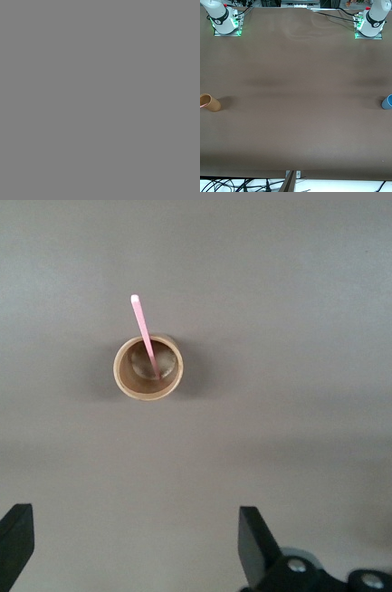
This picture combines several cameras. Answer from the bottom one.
[request] Along the approach direction, how far is the chopstick near (147, 338) past the fingertips (centimetres)?
[reply] approximately 24.4 cm
